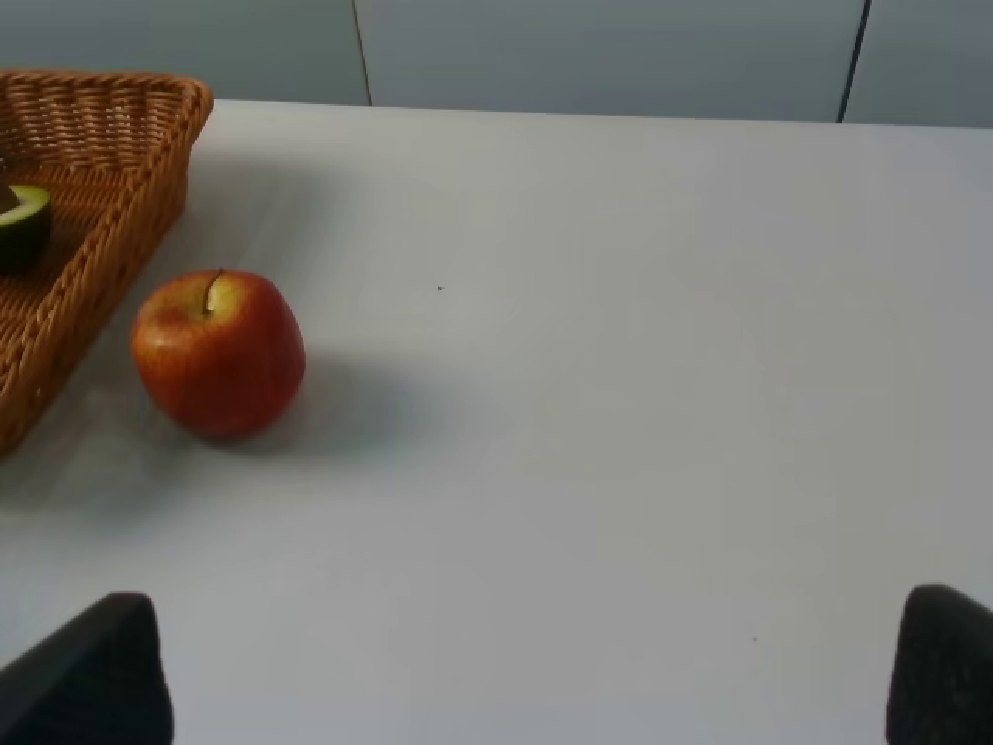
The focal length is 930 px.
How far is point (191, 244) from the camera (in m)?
0.586
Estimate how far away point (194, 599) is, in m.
0.416
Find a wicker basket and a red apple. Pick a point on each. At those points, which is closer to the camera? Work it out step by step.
Wicker basket: pixel (109, 173), depth ≈ 61.5 cm
Red apple: pixel (219, 351), depth ≈ 43.2 cm
Compare the depths: 43.2 < 61.5
Closer: red apple
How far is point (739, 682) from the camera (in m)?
0.379
